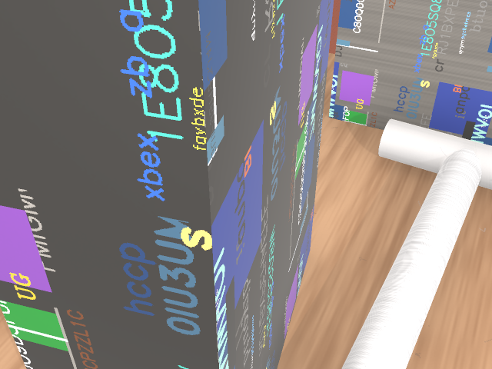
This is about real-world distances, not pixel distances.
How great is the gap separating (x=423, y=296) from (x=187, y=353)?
6.55 inches

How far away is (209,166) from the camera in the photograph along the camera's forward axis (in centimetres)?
10.4

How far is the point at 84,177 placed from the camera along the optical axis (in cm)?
11.3

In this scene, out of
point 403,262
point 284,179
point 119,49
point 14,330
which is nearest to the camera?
point 119,49

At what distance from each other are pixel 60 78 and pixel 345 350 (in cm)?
21.9

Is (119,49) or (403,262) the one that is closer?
(119,49)

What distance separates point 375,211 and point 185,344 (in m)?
0.238

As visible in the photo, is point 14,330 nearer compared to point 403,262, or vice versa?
point 14,330

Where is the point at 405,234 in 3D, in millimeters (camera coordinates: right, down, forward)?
(95, 30, 341)

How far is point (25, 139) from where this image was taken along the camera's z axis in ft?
0.366

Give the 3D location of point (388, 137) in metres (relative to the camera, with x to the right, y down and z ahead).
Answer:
(0.096, -0.031, 0.383)

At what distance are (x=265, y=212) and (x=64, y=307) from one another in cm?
6.1

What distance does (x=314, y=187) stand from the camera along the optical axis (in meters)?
0.293

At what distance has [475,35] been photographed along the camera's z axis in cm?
36.0

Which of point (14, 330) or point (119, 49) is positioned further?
point (14, 330)

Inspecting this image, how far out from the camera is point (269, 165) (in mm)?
161

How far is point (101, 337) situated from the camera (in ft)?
0.488

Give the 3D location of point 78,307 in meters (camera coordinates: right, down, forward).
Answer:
(-0.042, 0.031, 0.143)

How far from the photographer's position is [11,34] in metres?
0.097

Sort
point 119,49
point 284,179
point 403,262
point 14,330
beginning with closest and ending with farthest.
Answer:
point 119,49 → point 14,330 → point 284,179 → point 403,262

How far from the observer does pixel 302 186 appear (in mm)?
243

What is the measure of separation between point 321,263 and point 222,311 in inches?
7.65

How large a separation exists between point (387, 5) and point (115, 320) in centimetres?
30.2
